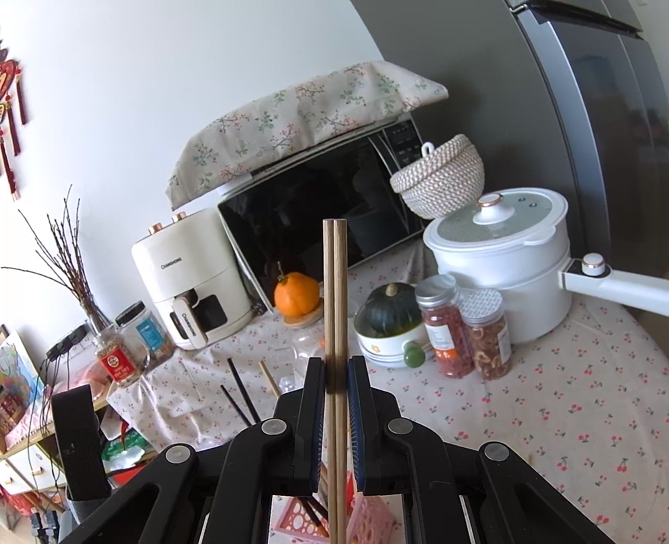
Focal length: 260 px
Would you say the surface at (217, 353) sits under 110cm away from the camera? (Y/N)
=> Y
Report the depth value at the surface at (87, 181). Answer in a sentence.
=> The distance from the camera to the surface at (87, 181) is 69.8cm.
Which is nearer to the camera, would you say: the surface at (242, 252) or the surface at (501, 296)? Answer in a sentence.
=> Measured from the camera, the closer of the surface at (242, 252) and the surface at (501, 296) is the surface at (501, 296).
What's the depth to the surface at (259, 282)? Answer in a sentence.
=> The distance between the camera and the surface at (259, 282) comes out to 61.1cm.
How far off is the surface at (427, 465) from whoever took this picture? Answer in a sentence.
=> Relative to the camera, the surface at (427, 465) sits at a depth of 6.2cm.
